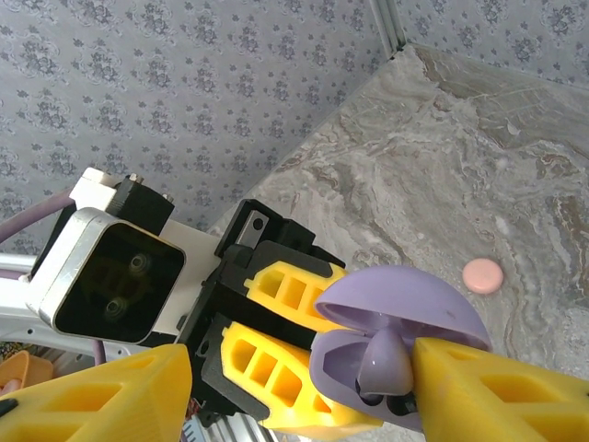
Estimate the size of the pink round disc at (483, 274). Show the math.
Real size ≈ 4.7 cm
Edge pixels: (483, 259), (483, 294)
Size in the image = 294 - 259 = 35 px
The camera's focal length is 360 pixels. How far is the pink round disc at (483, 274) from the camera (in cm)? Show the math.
Distance from the camera = focal length * real size / size in the image = 360 * 4.7 / 35 = 48.3 cm
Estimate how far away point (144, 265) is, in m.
0.135
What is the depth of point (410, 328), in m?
0.094
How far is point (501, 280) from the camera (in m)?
0.468
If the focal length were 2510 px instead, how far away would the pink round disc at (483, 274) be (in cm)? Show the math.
Distance from the camera = focal length * real size / size in the image = 2510 * 4.7 / 35 = 337.1 cm
